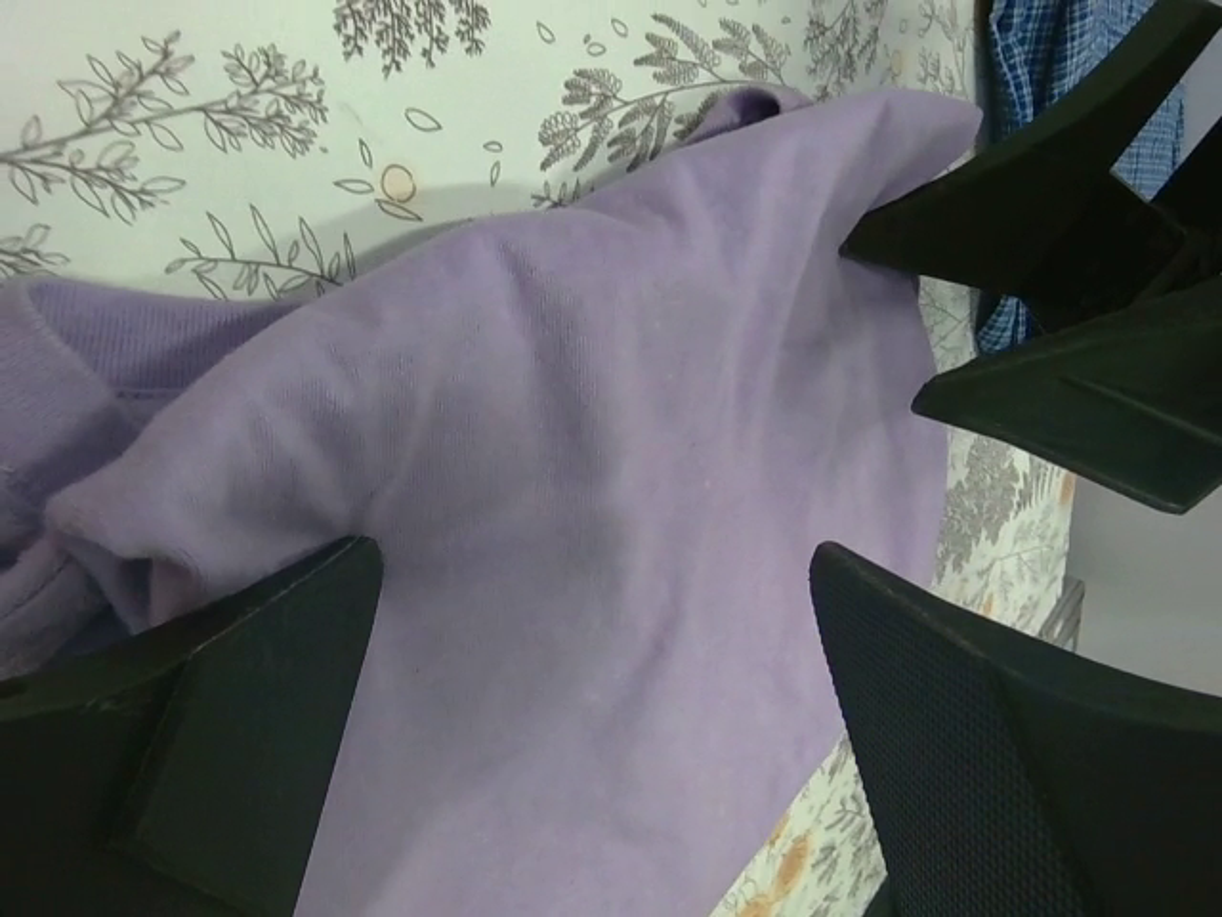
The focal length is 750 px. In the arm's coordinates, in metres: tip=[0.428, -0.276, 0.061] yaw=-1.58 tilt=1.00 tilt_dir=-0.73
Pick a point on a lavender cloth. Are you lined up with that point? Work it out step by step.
Lavender cloth: at (600, 415)
Spot straight below the gripper: (500, 528)
Error right in the image ≈ 0.025 m
Error up in the image ≈ 0.023 m
Image right, in the arm's axes = (cos(yaw), sin(yaw)) = (cos(-1.58), sin(-1.58)) = (-0.009, -1.000)
Image up, in the arm's axes = (-sin(yaw), cos(yaw)) = (1.000, -0.009)
Move = error right · image right + error up · image up = 0.025 · (-0.009, -1.000) + 0.023 · (1.000, -0.009) = (0.023, -0.025) m
Goal = tip + move = (0.428, -0.276) + (0.023, -0.025) = (0.451, -0.301) m
Length of the move = √(0.023² + (-0.025)²) = 0.034 m
Lined up (within 0.02 m)? 0.034 ≥ 0.02, so no
